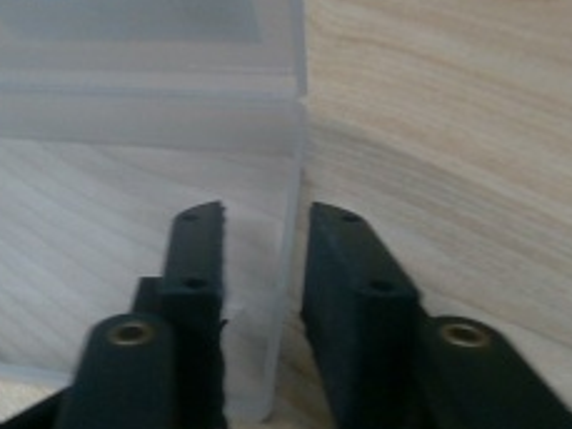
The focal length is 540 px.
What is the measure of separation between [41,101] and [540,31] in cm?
14.4

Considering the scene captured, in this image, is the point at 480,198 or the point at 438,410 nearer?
the point at 438,410

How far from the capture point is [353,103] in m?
0.15

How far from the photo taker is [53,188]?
0.14 metres

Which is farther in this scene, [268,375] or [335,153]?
[335,153]

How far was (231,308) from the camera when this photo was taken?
4.95 inches

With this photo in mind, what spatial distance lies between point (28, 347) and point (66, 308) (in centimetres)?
1.3

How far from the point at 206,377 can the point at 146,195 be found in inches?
2.94

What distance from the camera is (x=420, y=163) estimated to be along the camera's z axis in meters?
0.14

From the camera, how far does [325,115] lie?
0.497 feet

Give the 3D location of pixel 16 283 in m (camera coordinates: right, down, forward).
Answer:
(-0.068, 0.017, 0.129)

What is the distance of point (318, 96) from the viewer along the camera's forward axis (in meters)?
0.15

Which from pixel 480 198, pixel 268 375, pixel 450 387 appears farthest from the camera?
pixel 480 198

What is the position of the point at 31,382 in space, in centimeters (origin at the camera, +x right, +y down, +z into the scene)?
(-5.7, 3.8, 11.5)

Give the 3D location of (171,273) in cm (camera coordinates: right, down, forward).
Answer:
(-1.7, 0.9, 7.9)

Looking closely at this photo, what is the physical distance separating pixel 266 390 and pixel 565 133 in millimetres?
99

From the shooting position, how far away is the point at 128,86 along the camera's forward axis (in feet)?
0.50

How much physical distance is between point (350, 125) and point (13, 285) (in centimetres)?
9.7

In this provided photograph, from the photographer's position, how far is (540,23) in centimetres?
16.5

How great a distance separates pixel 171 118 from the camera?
14.9cm

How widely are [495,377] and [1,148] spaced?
141mm

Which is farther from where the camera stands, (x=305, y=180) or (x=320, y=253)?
(x=305, y=180)

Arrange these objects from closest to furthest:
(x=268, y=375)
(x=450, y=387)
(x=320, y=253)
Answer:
1. (x=450, y=387)
2. (x=320, y=253)
3. (x=268, y=375)
